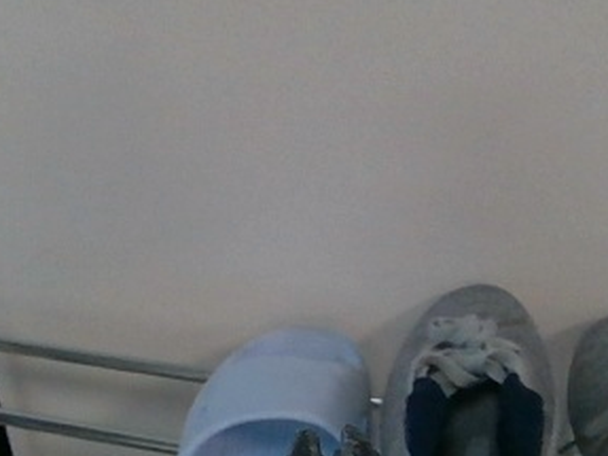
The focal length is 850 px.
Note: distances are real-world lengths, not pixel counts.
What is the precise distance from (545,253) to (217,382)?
0.196 metres

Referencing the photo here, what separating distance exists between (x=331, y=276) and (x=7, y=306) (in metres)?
0.228

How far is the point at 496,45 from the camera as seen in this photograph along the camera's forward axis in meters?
0.425

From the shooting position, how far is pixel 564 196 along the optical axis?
460 millimetres

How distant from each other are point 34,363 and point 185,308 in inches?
5.30

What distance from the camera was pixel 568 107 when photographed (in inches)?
17.13

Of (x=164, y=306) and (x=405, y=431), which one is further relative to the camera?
(x=164, y=306)

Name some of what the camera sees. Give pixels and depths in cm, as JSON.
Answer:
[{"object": "wall", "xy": [261, 22], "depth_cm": 43.7}]

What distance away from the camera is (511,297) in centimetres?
48.3

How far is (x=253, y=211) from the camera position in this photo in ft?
1.626

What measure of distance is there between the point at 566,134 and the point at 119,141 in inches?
9.64

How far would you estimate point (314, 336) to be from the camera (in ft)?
1.661

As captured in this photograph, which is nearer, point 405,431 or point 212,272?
point 405,431

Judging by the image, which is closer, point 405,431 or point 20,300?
point 405,431

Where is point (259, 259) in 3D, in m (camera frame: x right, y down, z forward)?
(-0.027, 0.020, 0.512)

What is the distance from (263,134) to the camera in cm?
46.9

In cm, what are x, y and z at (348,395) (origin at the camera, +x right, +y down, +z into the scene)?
(2.3, 8.7, 43.5)

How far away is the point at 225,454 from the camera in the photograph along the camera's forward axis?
43.8 cm
